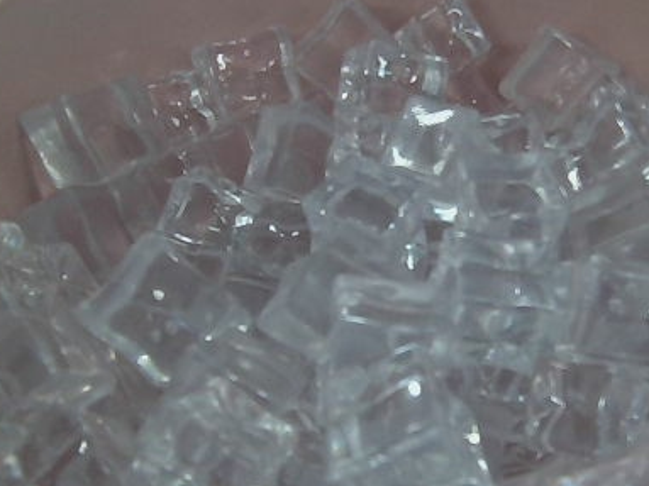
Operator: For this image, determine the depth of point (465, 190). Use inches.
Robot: 6.7 in
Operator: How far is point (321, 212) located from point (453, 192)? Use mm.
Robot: 30 mm
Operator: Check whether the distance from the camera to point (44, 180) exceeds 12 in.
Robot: no
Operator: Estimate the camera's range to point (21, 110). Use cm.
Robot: 19.3 cm
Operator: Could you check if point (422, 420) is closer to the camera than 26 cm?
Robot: yes
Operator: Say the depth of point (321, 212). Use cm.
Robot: 18.0 cm
